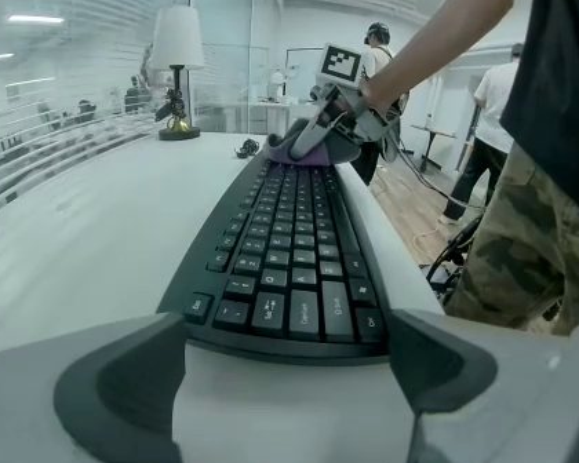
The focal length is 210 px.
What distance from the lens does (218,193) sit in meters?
0.282

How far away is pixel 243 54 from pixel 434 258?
2175 millimetres

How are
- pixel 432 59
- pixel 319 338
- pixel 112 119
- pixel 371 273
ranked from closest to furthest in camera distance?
pixel 319 338, pixel 371 273, pixel 432 59, pixel 112 119

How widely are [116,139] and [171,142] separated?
162 millimetres

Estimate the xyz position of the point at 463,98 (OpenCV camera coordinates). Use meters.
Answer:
(2.994, -2.223, 2.497)

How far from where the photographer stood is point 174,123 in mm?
542

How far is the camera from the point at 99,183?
28.0 centimetres

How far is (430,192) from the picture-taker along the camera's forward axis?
7.835ft

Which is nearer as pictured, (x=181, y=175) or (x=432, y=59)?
(x=432, y=59)

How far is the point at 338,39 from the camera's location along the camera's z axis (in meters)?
2.844

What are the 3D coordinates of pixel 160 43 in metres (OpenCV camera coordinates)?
(-0.345, -0.487, 0.371)

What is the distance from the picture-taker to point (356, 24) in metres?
2.653

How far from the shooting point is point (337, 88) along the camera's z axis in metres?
0.257

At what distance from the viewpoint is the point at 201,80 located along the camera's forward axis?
848 millimetres

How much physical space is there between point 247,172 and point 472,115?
4214 millimetres

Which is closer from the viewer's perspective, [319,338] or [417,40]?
[319,338]

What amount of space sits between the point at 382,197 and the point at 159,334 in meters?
2.337

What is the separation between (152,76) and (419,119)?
4.489m

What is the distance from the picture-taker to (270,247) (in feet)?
0.536

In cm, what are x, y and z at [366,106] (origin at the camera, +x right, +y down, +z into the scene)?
(11.4, -18.5, 26.7)

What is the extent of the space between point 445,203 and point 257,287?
2820mm

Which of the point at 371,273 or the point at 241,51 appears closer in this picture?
the point at 371,273

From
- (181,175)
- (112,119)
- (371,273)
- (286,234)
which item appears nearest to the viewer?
(371,273)
